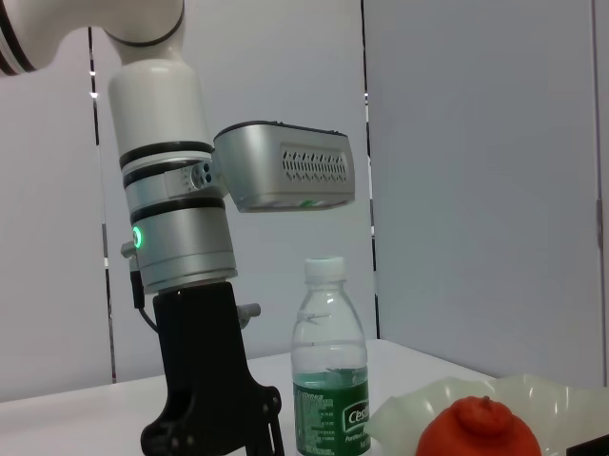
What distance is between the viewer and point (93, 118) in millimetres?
767

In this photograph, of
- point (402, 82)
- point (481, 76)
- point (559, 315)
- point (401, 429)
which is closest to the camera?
point (401, 429)

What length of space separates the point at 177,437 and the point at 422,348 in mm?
575

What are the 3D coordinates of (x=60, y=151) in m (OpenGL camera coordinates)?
(-0.323, 0.101, -0.750)

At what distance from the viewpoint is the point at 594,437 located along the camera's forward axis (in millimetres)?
454

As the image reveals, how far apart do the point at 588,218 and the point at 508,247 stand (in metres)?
0.111

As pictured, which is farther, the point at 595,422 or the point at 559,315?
the point at 559,315

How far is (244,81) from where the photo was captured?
84.9 cm

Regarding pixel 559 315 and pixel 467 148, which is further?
pixel 467 148

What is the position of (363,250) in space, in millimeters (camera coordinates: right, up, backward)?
(86, -34, -932)

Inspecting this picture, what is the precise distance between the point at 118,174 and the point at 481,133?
1.557 ft

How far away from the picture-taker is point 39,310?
742mm

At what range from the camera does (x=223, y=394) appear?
13.25 inches

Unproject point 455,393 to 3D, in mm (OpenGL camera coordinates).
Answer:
(125, -143, -503)

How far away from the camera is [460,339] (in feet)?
2.495

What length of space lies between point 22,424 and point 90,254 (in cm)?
22.8

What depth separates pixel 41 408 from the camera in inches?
26.39

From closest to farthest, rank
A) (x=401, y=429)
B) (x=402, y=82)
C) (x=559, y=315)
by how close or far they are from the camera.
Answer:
(x=401, y=429)
(x=559, y=315)
(x=402, y=82)

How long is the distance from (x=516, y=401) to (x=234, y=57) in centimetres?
60.1

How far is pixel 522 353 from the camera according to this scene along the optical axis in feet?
2.186

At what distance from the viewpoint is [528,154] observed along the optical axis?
64.5 centimetres

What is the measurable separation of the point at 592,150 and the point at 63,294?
0.646m

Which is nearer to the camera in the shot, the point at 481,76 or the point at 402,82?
the point at 481,76
